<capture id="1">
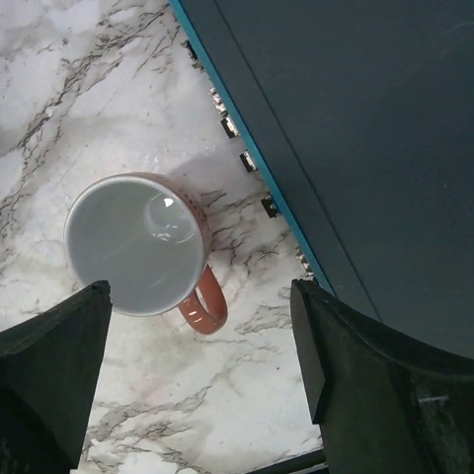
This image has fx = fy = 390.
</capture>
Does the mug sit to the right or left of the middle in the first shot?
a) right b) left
b

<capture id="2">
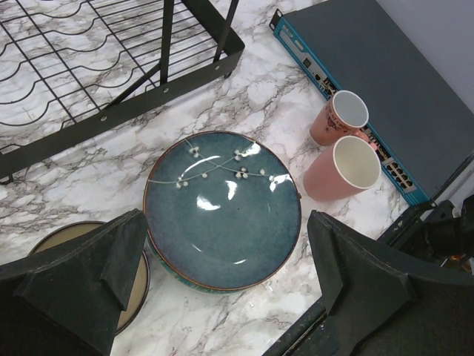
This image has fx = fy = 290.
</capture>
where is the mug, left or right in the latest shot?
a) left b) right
b

